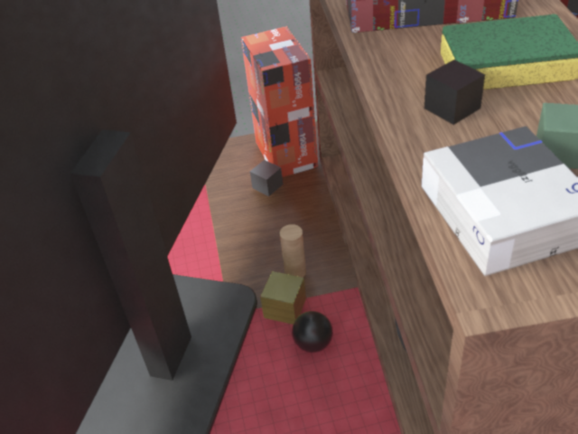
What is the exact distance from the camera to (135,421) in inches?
26.05

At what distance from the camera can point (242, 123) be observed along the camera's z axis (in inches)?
104.03

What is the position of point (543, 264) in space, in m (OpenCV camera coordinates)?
(0.151, 0.028, 0.406)

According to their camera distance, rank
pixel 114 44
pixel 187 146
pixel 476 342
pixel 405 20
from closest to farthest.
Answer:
pixel 476 342
pixel 114 44
pixel 405 20
pixel 187 146

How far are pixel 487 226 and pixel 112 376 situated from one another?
1.498 ft

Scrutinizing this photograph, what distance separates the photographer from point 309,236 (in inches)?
33.00

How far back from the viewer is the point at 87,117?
1.735 ft

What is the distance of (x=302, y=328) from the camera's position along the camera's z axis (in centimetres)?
69.0

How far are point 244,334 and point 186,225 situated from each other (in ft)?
0.655

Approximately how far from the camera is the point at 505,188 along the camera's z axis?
1.349ft

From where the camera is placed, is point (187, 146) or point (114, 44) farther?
point (187, 146)

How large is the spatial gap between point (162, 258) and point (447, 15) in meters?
0.339

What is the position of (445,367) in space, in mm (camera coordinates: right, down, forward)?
(118, 113, 515)

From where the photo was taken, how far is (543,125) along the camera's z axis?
0.456 m

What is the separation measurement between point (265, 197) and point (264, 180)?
26 millimetres

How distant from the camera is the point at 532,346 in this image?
15.34 inches

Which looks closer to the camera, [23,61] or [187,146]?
[23,61]
